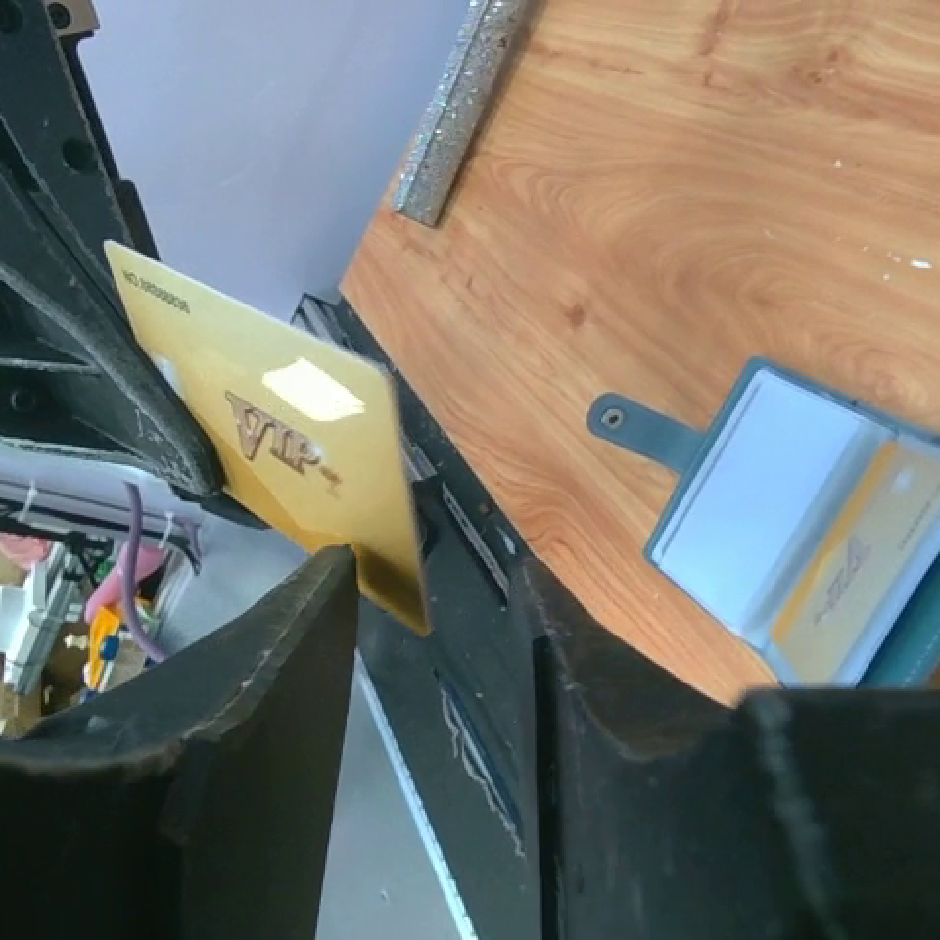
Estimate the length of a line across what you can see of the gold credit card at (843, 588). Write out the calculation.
Actual size ≈ 8.6 cm
Edges: (793, 668), (929, 452)
Size in the image = √((929 - 793)² + (668 - 452)²) = 255 px
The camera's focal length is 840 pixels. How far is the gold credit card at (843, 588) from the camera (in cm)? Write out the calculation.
Depth = focal length × actual size / size in the image = 840 × 8.6 / 255 = 28.3 cm
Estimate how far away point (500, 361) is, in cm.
53.4
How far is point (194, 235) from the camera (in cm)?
77.3
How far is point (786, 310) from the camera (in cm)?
36.4
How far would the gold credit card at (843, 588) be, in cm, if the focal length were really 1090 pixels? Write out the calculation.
Depth = focal length × actual size / size in the image = 1090 × 8.6 / 255 = 36.8 cm
